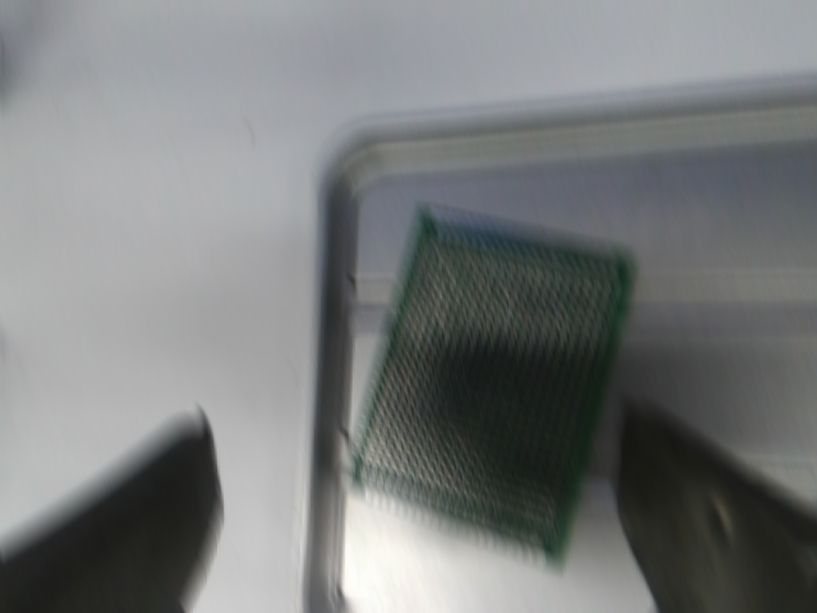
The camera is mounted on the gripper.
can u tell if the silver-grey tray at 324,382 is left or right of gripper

Left.

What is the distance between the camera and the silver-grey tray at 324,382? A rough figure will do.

~183 millimetres.

